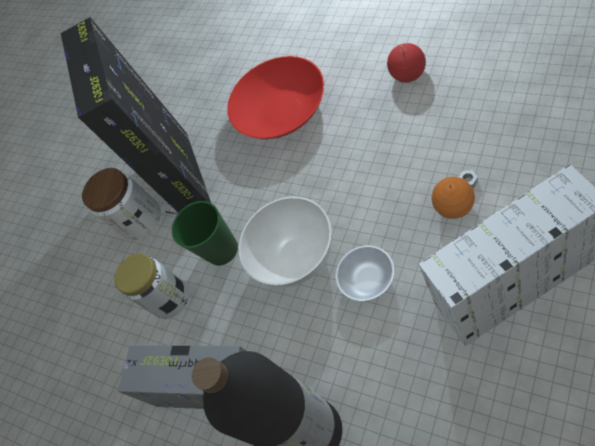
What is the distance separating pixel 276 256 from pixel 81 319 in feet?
1.189

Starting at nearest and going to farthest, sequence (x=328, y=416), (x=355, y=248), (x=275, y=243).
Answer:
(x=328, y=416) < (x=355, y=248) < (x=275, y=243)

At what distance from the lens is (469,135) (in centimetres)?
95.7

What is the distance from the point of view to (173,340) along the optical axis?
38.03 inches

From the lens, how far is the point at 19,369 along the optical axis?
1044mm

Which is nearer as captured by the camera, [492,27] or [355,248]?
[355,248]

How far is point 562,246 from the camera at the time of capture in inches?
27.60

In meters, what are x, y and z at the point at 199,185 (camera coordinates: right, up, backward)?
(-0.170, 0.065, -1.054)

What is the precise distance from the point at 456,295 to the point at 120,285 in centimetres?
49.9

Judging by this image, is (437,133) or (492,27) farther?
(492,27)

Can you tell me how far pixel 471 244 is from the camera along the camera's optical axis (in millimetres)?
705

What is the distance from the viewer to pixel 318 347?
0.876m

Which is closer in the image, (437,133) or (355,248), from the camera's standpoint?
(355,248)

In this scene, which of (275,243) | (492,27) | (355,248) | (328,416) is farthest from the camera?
(492,27)

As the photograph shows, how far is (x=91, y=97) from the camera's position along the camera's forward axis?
2.752 feet

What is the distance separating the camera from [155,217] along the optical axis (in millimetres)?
1078

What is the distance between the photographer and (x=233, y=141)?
1.127 meters

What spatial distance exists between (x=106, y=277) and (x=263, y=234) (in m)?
0.309

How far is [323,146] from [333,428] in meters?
0.488

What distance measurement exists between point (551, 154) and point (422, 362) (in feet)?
1.230

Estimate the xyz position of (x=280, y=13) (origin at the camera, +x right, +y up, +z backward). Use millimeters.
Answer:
(-35, 438, -1255)

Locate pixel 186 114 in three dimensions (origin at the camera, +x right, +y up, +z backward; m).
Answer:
(-0.220, 0.215, -1.204)

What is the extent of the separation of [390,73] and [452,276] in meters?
0.472
